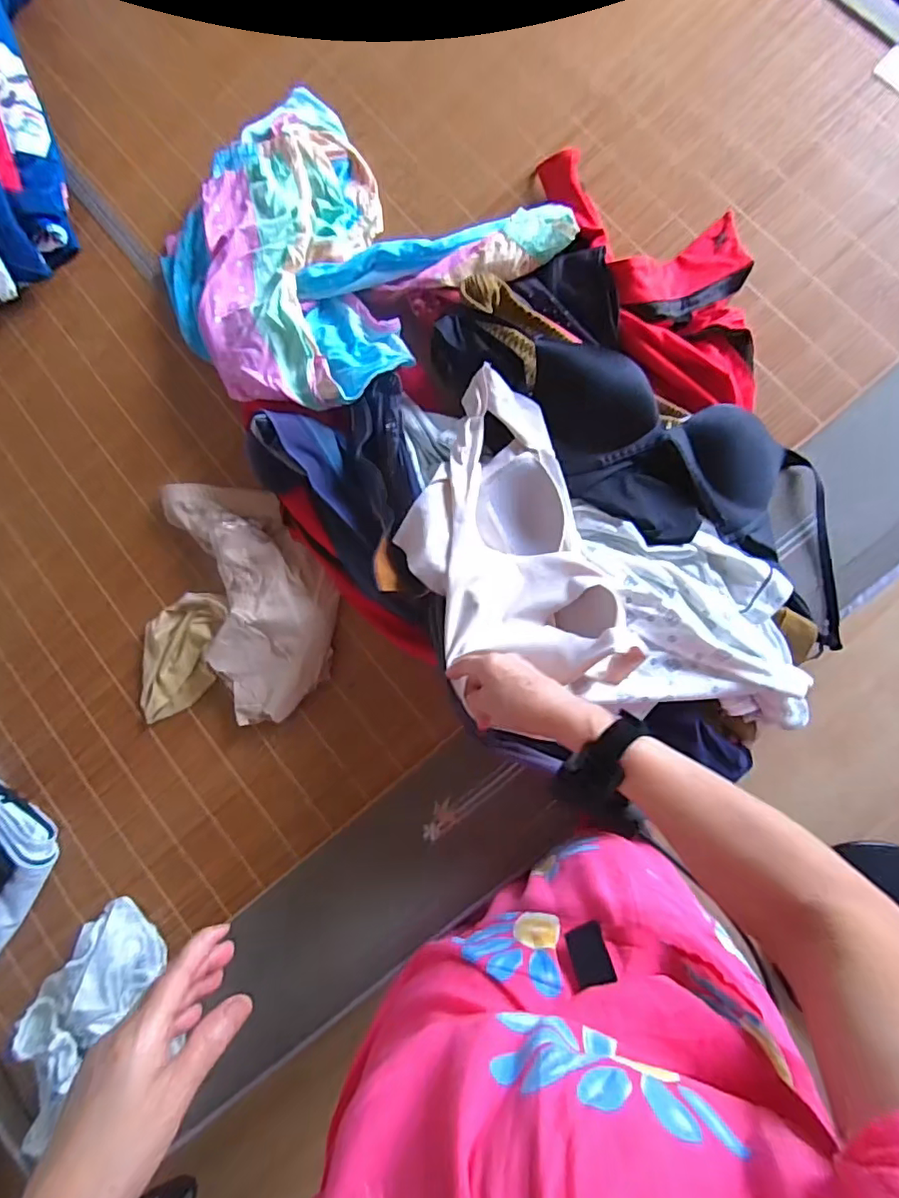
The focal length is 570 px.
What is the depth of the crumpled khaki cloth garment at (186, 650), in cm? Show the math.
Edges: (188, 593), (167, 719)
Actual size ≈ 17.2 cm
Size in pixels = √((188 − 167)² + (719 − 593)²) = 128 px
Depth = focal length × actual size / size in pixels = 570 × 17.2 / 128 = 76.6 cm
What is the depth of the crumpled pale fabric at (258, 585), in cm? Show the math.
Edges: (208, 484), (276, 724)
Actual size ≈ 32.8 cm
Size in pixels = √((276 − 208)² + (724 − 484)²) = 249 px
Depth = focal length × actual size / size in pixels = 570 × 32.8 / 249 = 75.1 cm
